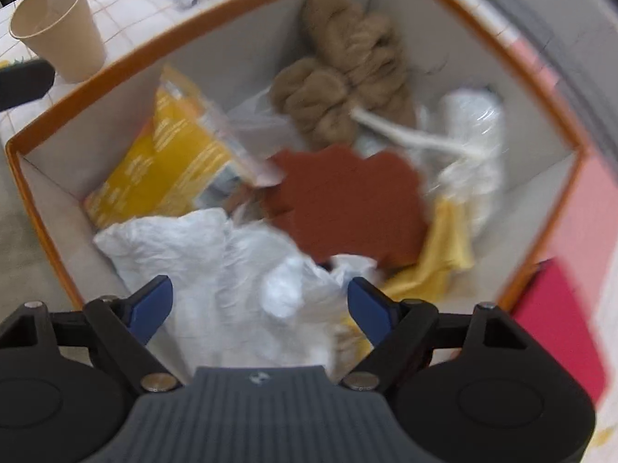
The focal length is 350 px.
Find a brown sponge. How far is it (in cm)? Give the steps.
Location: (370, 217)
Edge pixels: (340, 253), (351, 150)
Size in the image = sqrt((351 - 340)^2 + (253 - 150)^2) = 104 px
Real size ≈ 6.1 cm
Depth = focal length * real size / size in the image = 350 * 6.1 / 104 = 20.5 cm
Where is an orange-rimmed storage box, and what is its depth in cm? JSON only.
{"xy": [232, 49], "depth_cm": 19.5}
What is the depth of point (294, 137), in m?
0.240
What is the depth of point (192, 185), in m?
0.175
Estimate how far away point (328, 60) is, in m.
0.222
